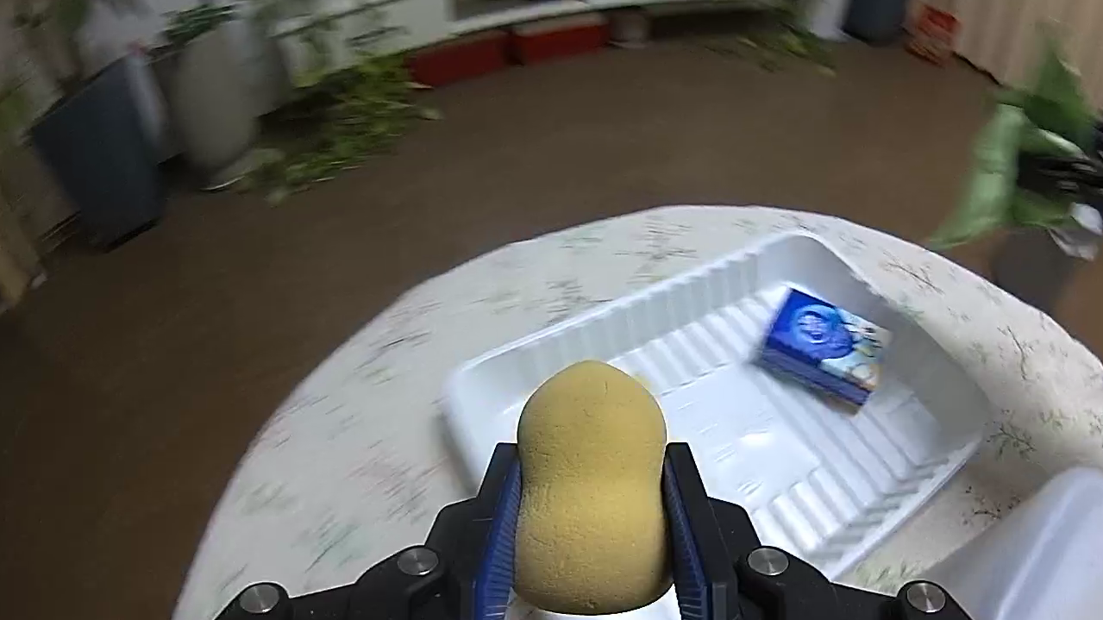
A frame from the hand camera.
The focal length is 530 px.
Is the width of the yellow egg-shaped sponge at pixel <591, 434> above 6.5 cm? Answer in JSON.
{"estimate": false}
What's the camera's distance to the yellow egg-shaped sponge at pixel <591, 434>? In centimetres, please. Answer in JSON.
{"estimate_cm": 10.4}
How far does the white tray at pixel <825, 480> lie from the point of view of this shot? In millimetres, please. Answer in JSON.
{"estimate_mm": 259}
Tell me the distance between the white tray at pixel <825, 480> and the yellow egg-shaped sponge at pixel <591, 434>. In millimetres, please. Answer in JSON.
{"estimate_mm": 210}
